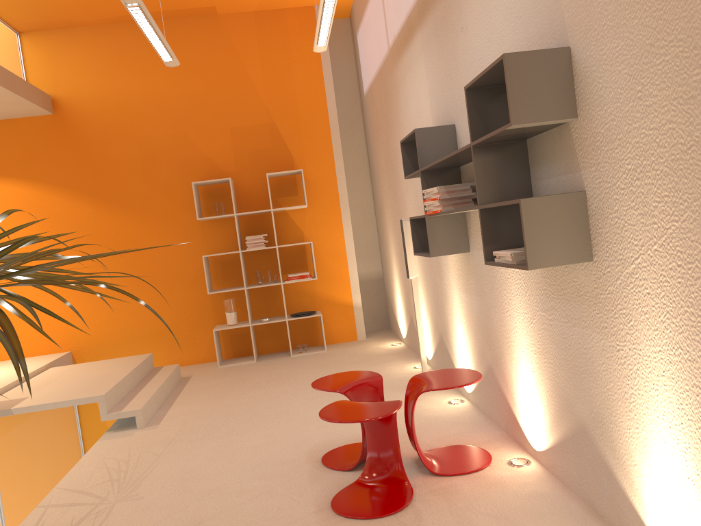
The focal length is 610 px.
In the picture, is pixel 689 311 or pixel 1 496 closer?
pixel 689 311

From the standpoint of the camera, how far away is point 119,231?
674cm

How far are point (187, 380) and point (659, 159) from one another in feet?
17.1

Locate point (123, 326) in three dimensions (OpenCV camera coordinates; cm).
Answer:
(-254, 71, 679)

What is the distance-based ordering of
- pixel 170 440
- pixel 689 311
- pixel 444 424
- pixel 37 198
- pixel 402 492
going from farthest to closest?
pixel 37 198 → pixel 170 440 → pixel 444 424 → pixel 402 492 → pixel 689 311

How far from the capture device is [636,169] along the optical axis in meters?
1.90

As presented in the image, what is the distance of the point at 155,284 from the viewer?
22.3 feet

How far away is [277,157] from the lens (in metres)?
6.89

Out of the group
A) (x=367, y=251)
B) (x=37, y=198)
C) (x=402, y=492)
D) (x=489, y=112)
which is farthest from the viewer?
(x=367, y=251)

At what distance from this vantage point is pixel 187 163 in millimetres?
6788

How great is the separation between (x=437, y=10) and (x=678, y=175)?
246 centimetres

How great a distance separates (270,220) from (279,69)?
67.0 inches

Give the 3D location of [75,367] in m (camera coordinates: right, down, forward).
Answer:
(-2.69, 1.02, 5.94)

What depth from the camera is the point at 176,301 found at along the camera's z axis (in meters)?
6.84

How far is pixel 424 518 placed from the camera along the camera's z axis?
265 cm

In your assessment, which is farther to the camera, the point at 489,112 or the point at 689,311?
the point at 489,112

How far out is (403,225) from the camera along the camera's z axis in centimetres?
451

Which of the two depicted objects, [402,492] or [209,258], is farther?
[209,258]

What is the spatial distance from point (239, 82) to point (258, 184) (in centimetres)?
116

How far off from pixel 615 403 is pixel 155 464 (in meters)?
2.79

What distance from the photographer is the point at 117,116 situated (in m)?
6.69

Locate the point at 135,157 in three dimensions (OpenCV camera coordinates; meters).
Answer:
(-2.38, -1.17, 6.72)

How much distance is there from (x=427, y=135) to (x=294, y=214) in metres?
3.43
